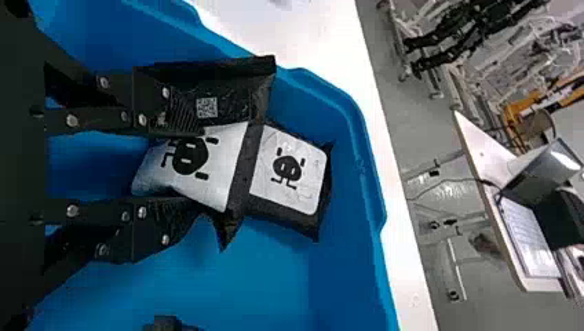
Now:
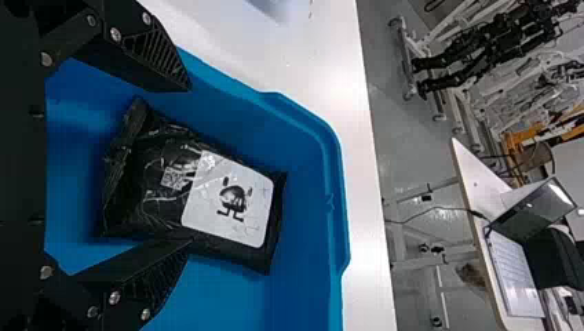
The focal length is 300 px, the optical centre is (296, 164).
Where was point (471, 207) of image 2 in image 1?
[480, 176]
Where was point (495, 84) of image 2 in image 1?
[488, 56]
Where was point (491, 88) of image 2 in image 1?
[484, 61]
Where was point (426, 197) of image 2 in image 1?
[434, 173]
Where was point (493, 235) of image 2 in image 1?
[504, 201]
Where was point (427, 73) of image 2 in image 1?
[420, 53]
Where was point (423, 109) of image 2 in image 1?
[419, 89]
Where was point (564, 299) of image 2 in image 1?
[577, 259]
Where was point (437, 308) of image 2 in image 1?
[453, 281]
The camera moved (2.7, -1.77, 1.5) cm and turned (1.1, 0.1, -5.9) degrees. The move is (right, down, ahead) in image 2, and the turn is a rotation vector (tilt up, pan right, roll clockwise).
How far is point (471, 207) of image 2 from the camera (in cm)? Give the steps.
Match in image 1: (480, 176)
Lens distortion: small
With the camera's turn undone = (480, 176) rotated by (-1.1, -0.1, 5.9) degrees = (477, 201)
Disparity in x = 477 - 471 = 6 px, too small to triangulate
Depth by eye: about 90.6 cm
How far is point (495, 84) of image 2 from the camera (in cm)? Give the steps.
Match in image 1: (488, 56)
Lens distortion: small
With the camera's turn undone = (488, 56) rotated by (-1.1, -0.1, 5.9) degrees = (496, 83)
Disparity in x = 496 - 495 = 1 px, too small to triangulate
Depth by eye: about 439.1 cm
